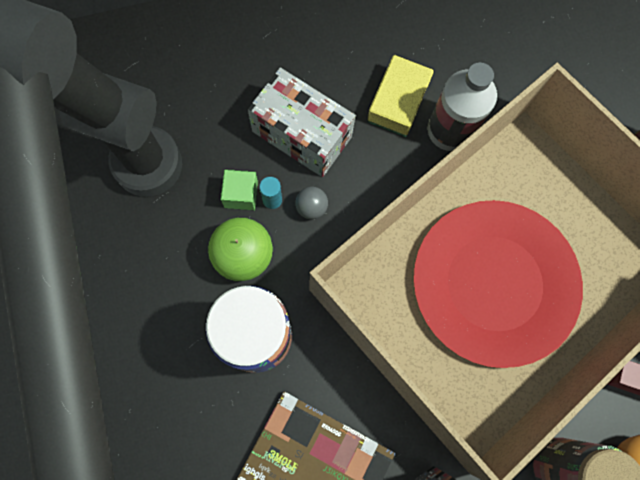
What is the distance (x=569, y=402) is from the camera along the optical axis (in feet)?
2.210

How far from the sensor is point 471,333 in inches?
30.40

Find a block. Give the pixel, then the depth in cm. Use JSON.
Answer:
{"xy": [239, 190], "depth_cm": 78.2}

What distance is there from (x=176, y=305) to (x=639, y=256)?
61.3 cm

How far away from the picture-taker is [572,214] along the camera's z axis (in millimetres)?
822

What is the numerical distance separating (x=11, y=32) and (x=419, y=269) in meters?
0.527

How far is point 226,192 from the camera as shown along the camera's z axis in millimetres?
781

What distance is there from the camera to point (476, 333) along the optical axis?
0.773 m

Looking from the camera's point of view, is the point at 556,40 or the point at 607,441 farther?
the point at 556,40

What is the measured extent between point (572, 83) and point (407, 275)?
31.0 centimetres

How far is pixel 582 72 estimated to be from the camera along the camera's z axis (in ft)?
2.878

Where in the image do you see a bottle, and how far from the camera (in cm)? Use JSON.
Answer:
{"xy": [462, 106], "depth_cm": 73.4}

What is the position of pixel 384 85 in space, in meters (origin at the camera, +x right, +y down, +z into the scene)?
(0.087, -0.209, 0.824)

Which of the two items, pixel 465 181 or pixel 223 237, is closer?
pixel 223 237

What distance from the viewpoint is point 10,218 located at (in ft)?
1.409

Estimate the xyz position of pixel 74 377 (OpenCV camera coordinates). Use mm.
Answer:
(-173, 97, 430)

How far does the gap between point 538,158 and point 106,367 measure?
636 millimetres

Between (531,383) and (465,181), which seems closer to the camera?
(531,383)

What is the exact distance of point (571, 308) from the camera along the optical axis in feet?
2.546
